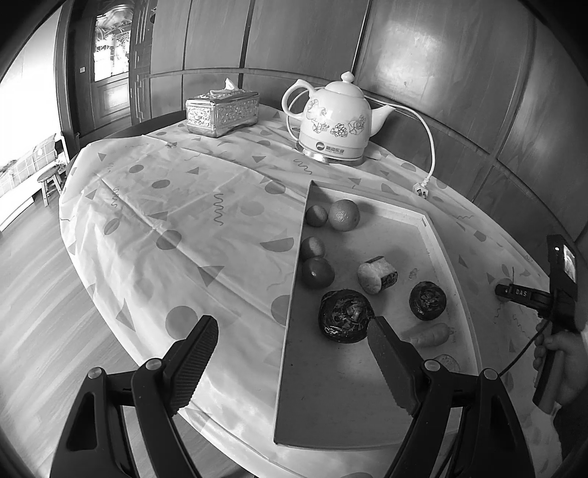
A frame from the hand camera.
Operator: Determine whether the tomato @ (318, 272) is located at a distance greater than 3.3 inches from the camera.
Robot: yes
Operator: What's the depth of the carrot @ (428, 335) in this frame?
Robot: 6.6 inches
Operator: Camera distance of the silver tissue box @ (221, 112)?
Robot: 16.5 inches
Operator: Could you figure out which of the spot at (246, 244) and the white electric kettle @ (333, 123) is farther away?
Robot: the white electric kettle @ (333, 123)
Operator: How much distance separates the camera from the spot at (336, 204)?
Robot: 9.8 inches
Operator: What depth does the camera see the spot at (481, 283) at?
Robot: 10.4 inches
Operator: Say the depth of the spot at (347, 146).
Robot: 15.4 inches
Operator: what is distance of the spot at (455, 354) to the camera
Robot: 6.7 inches
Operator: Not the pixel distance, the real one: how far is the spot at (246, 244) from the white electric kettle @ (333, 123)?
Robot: 11.4 inches
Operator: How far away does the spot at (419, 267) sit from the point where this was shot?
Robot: 9.8 inches
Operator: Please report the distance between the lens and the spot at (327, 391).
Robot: 5.7 inches
